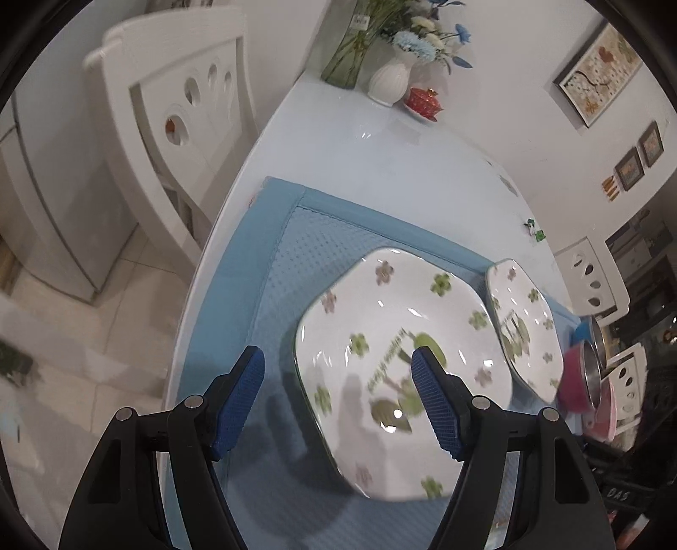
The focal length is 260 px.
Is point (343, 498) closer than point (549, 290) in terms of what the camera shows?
Yes

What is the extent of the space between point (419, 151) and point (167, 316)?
94.3cm

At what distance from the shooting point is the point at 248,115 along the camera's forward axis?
40.6 centimetres

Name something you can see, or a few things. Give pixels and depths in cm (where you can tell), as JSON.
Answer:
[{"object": "glass vase", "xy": [343, 64]}, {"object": "blue mat", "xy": [271, 296], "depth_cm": 18.0}, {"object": "red bowl", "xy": [576, 377]}, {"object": "red lidded cup", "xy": [423, 100], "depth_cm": 53.2}, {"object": "white chair", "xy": [182, 110], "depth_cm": 20.5}, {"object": "blue bowl", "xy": [586, 330]}]

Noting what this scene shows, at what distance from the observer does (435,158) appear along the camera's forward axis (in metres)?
0.470

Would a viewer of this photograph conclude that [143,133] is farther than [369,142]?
No

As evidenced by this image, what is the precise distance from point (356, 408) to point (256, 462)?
0.076 metres

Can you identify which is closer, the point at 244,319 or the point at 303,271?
the point at 244,319

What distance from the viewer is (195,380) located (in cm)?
13.2

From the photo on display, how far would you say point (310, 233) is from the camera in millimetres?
220

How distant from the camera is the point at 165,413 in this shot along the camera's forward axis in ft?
0.222

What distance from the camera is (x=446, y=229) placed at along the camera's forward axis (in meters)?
0.331

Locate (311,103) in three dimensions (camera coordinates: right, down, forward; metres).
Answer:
(-0.047, -0.332, 0.399)

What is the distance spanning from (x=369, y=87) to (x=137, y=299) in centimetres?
104.4

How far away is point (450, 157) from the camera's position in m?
0.518

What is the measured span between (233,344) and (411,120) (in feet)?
2.181

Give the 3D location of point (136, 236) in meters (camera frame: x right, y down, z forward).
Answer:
(-0.867, -0.200, 0.872)

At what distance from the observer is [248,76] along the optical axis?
1.167ft
